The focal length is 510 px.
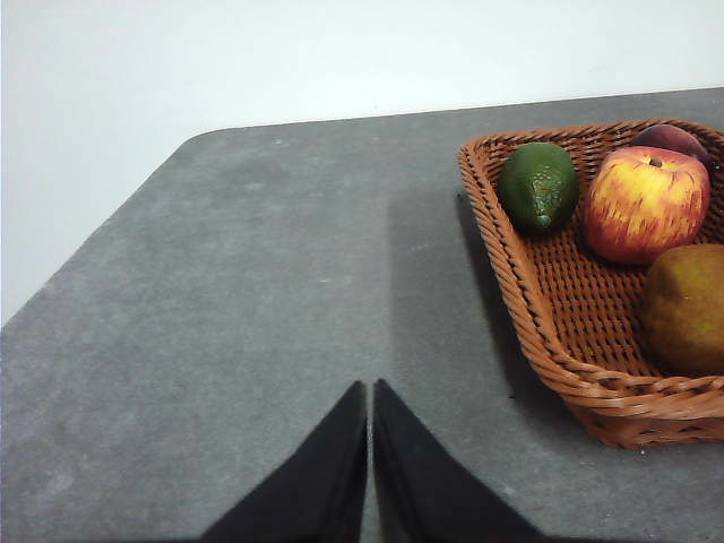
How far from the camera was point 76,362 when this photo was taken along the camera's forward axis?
0.322 m

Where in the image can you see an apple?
(645,203)

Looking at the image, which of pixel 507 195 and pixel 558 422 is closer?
pixel 558 422

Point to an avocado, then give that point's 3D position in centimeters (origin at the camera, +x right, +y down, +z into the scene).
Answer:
[540, 186], at (11.5, -5.9, 35.0)

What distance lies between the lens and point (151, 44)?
2.145ft

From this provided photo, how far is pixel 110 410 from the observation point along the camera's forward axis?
0.285m

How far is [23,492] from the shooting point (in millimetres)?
245

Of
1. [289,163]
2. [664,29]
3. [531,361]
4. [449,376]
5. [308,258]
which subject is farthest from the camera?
[664,29]

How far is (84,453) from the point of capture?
0.861 feet

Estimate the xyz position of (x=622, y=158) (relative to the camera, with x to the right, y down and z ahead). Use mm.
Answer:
(153, -69, 314)

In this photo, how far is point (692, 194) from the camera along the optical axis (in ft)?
0.973

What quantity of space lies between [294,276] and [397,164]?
0.224 m

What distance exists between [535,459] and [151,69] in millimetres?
663

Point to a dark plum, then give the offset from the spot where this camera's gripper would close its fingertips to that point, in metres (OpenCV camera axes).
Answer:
(670,138), offset (0.204, -0.121, 0.231)

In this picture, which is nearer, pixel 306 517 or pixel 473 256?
pixel 306 517

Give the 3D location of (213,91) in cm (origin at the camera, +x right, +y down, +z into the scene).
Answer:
(-20.8, -24.0, 68.4)

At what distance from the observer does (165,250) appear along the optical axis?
434mm

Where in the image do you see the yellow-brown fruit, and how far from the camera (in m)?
[687, 308], 0.232 m

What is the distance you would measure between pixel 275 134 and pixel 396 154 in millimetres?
194

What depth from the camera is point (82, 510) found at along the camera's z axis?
235mm

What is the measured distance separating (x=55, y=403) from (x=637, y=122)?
45.2cm
